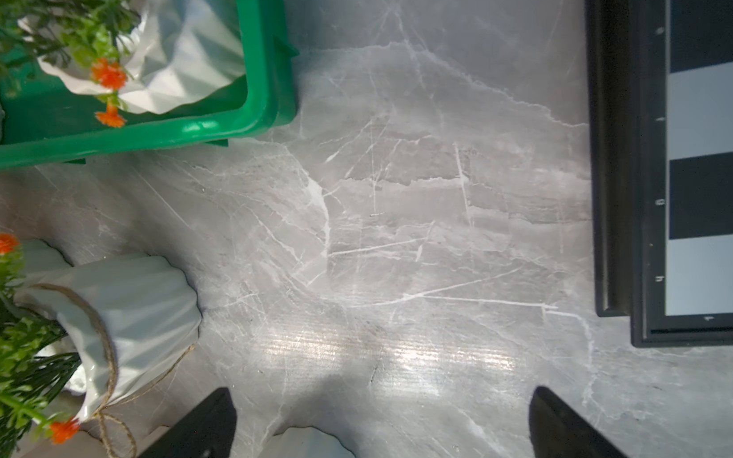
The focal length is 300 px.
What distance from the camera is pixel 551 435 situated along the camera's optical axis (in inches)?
3.15

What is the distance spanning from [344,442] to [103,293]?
19.7cm

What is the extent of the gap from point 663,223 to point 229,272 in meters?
0.274

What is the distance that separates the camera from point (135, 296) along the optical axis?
20.9cm

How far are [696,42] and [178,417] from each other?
42.1 cm

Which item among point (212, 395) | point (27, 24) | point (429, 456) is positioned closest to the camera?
point (212, 395)

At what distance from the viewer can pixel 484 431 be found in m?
0.211

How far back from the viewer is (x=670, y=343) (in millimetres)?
141

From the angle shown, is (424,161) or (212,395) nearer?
(212,395)

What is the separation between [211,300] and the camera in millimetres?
250

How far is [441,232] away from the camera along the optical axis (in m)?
0.199

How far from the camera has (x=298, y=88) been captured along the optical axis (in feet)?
0.683

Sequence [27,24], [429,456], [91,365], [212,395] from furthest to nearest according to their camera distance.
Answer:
[429,456] → [91,365] → [27,24] → [212,395]

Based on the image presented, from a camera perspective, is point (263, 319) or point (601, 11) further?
point (263, 319)

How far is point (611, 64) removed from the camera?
154 mm

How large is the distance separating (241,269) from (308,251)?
5.8 cm

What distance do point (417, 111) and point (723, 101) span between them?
0.469 ft

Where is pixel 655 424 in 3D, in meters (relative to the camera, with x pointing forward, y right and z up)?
(0.183, 0.189, -0.119)

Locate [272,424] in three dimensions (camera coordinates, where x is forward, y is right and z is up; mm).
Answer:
(254, -79, -154)

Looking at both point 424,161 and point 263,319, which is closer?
point 424,161

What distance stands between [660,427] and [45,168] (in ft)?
1.650

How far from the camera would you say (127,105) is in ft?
0.561

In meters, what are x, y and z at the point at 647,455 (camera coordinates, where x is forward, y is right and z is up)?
(0.187, 0.188, -0.141)
